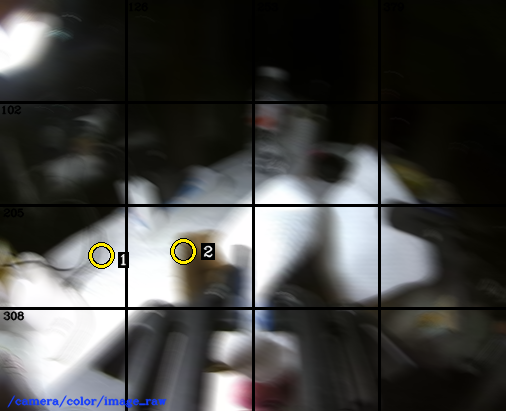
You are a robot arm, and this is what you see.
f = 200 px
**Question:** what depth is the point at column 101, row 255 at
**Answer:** 8.2 in

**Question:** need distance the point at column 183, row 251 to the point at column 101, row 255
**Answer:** 6.4 in

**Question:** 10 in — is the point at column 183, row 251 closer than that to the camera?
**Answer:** Yep

